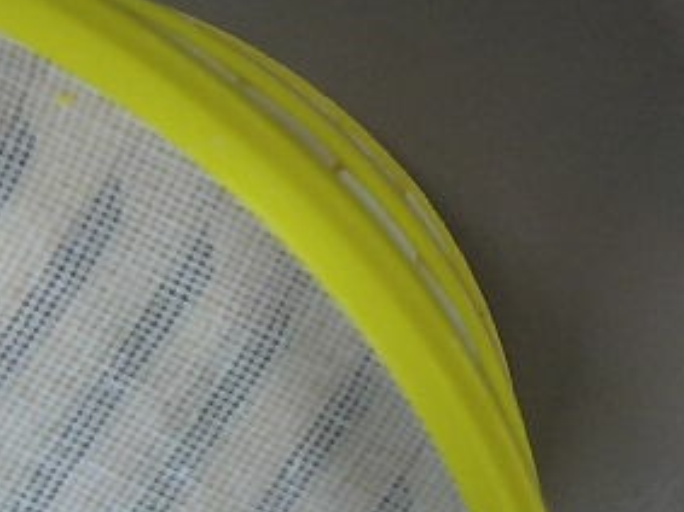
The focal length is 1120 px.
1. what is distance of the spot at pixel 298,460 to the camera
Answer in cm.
Approximately 15.6 centimeters.
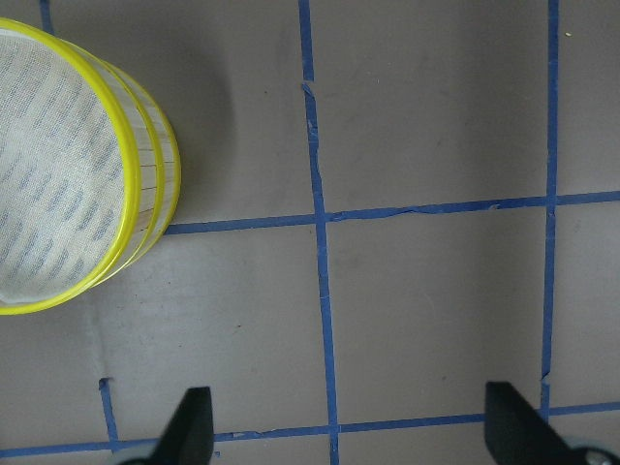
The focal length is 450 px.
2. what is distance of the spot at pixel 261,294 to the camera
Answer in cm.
Approximately 47.0 centimeters.
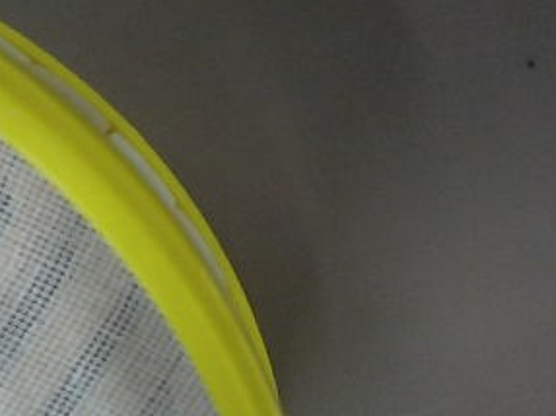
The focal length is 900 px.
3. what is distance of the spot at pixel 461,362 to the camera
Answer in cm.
Approximately 26.1 centimeters.
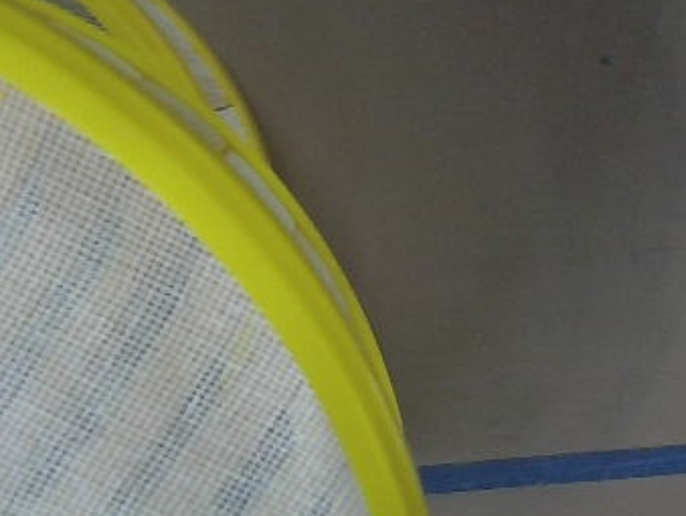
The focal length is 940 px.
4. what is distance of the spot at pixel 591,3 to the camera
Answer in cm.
Approximately 27.0 centimeters.
